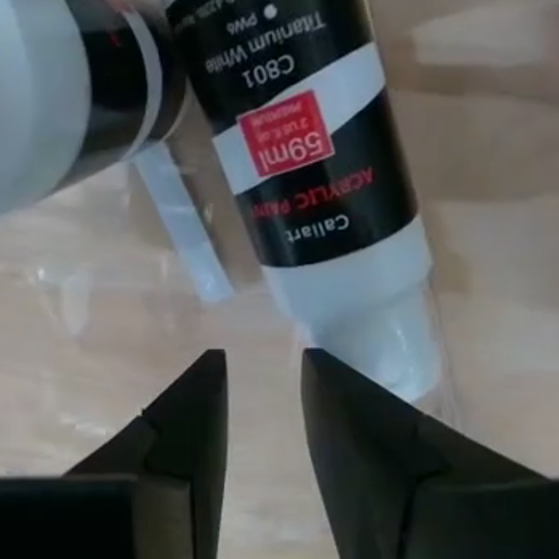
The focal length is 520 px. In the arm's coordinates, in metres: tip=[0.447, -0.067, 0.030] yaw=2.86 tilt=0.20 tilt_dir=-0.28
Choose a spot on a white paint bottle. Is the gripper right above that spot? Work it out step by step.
White paint bottle: at (313, 159)
Where the gripper would land: (272, 314)
Gap right in the picture ≈ 0.008 m
Gap up in the picture ≈ 0.044 m
Picture right, in the arm's axes = (cos(yaw), sin(yaw)) = (cos(2.86), sin(2.86)) = (-0.961, 0.278)
Picture up, in the arm's axes = (-sin(yaw), cos(yaw)) = (-0.278, -0.961)
Move = gap right × picture right + gap up × picture up = 0.008 × (-0.961, 0.278) + 0.044 × (-0.278, -0.961) = (-0.020, -0.040) m
New position = tip + move = (0.447, -0.067) + (-0.020, -0.040) = (0.427, -0.107) m
Length of the move = √((-0.020)² + (-0.040)²) = 0.045 m
Lined up (within 0.02 m)? 0.045 ≥ 0.02, so no
